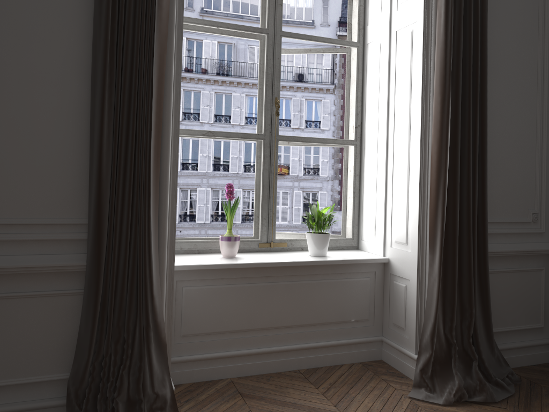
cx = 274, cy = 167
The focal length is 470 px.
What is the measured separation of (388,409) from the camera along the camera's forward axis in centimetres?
251

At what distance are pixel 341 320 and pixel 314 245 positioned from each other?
516 millimetres

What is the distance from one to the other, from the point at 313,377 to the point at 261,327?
1.41ft

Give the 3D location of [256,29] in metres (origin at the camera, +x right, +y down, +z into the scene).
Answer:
(-0.13, -0.95, 3.26)

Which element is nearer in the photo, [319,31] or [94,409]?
[94,409]

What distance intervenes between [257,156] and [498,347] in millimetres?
2043

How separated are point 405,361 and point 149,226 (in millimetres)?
1837

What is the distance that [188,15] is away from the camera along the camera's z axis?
600 centimetres

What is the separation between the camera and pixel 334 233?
641cm

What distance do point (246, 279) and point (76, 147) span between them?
127cm

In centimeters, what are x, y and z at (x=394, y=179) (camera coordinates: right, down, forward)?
(80, 8, 317)

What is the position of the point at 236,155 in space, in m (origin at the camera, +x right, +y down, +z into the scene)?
(-0.50, -0.15, 6.18)

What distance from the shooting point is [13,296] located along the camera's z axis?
2134 millimetres

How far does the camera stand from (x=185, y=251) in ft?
10.1

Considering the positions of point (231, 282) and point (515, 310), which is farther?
point (515, 310)

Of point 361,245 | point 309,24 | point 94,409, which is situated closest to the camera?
point 94,409

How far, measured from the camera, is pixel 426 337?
277cm

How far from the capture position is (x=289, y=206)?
20.8 feet

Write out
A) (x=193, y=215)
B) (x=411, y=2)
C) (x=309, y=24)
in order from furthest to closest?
(x=309, y=24) > (x=193, y=215) > (x=411, y=2)

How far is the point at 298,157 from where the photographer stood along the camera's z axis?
637 centimetres

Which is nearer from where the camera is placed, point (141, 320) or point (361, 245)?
point (141, 320)

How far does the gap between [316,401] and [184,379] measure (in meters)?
0.77

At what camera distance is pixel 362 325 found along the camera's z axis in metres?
3.18
